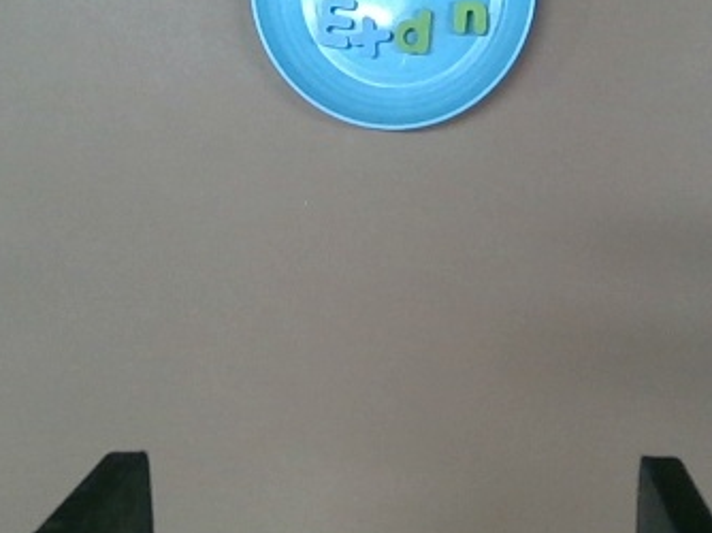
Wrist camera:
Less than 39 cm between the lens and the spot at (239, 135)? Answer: No.
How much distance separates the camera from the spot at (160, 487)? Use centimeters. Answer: The distance between the lens and the spot at (160, 487) is 68.2 cm.
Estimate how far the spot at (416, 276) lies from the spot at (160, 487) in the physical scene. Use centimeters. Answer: The spot at (160, 487) and the spot at (416, 276) sit about 26.3 cm from each other.
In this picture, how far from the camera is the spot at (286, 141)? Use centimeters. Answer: Along the camera's viewing axis, the spot at (286, 141) is 61.6 cm out.
